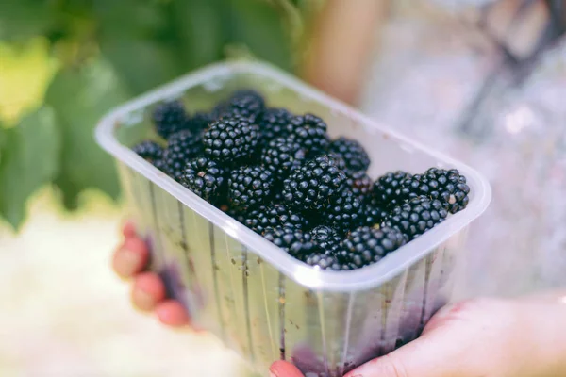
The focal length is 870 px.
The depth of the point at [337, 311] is 14.1 inches.
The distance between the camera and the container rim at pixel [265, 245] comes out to 14.2 inches.
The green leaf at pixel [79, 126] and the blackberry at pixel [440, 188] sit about 8.0 inches from each other.
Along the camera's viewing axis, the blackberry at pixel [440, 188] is 15.0 inches out.
